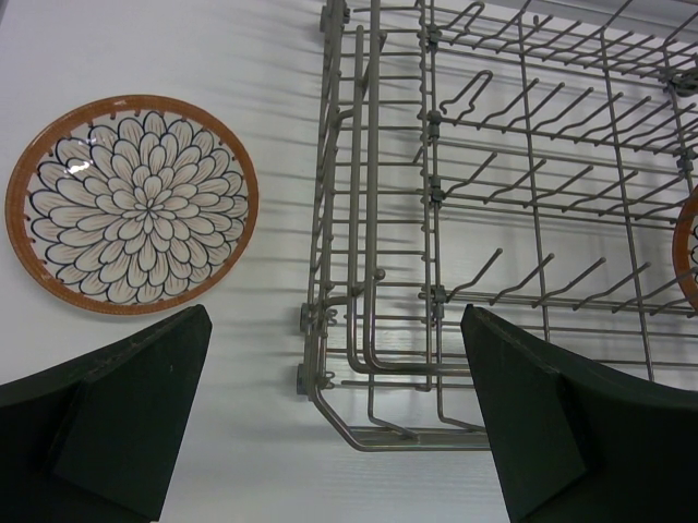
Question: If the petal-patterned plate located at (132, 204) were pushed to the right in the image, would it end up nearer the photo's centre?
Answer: yes

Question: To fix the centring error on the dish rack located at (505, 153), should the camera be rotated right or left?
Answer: right

